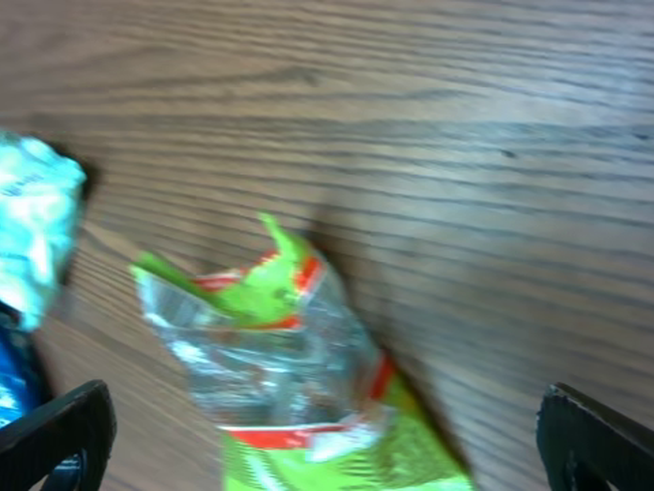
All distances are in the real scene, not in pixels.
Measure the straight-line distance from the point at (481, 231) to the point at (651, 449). 14 centimetres
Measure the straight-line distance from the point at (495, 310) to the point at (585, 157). 7 centimetres
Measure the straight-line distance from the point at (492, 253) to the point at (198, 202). 16 centimetres
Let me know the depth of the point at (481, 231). 20 centimetres
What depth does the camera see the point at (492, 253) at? 20 centimetres
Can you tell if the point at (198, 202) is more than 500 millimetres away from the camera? Nope
